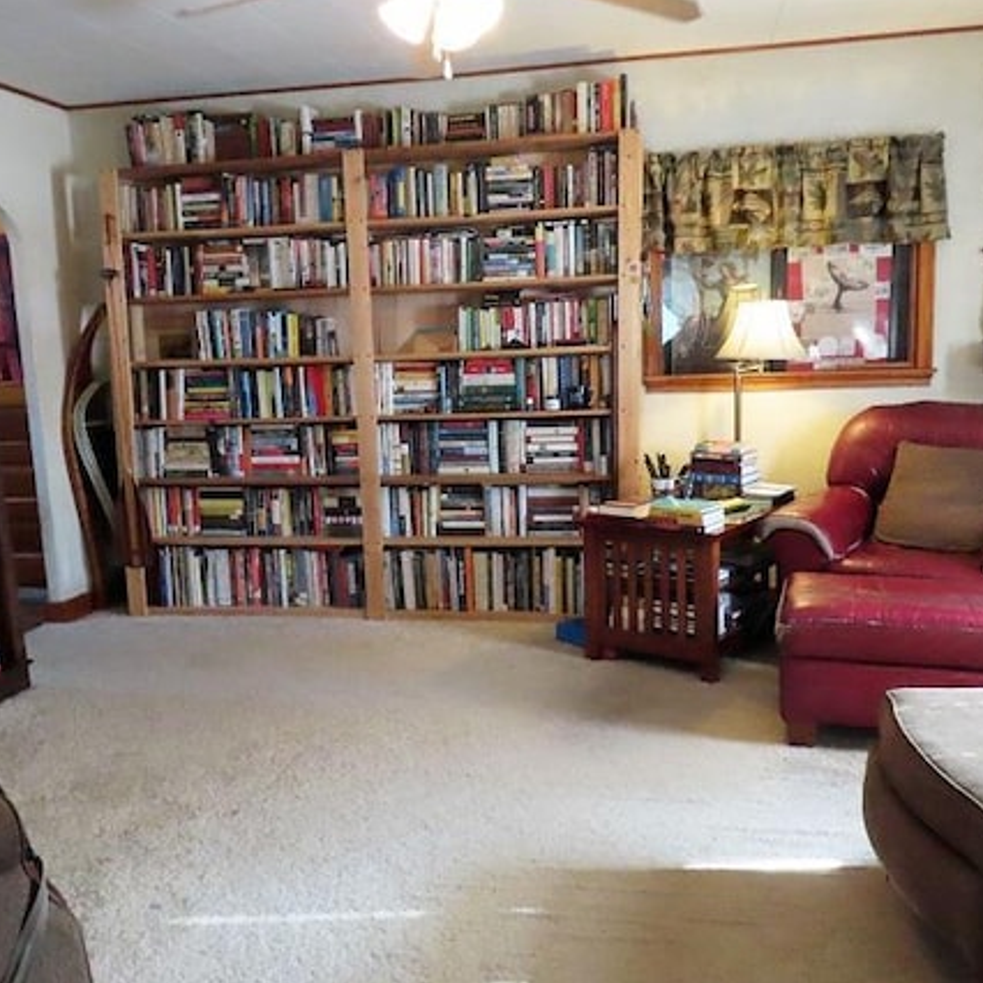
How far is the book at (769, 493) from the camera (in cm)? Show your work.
Edge pixels: (743, 490), (796, 497)
Actual size ≈ 20.5 cm
Size in the image = sqrt((796 - 743)^2 + (497 - 490)^2) = 53 px
Focal length ≈ 980 px
Depth = focal length * actual size / size in the image = 980 * 20.5 / 53 = 379.1 cm
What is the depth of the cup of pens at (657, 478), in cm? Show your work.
Edge pixels: (654, 453), (665, 496)
Actual size ≈ 18.2 cm
Size in the image = sqrt((665 - 654)^2 + (496 - 453)^2) = 44 px
Depth = focal length * actual size / size in the image = 980 * 18.2 / 44 = 405.4 cm
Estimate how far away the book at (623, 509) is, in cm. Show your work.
Edge pixels: (589, 507), (650, 511)
Actual size ≈ 22.2 cm
Size in the image = sqrt((650 - 589)^2 + (511 - 507)^2) = 61 px
Depth = focal length * actual size / size in the image = 980 * 22.2 / 61 = 356.7 cm
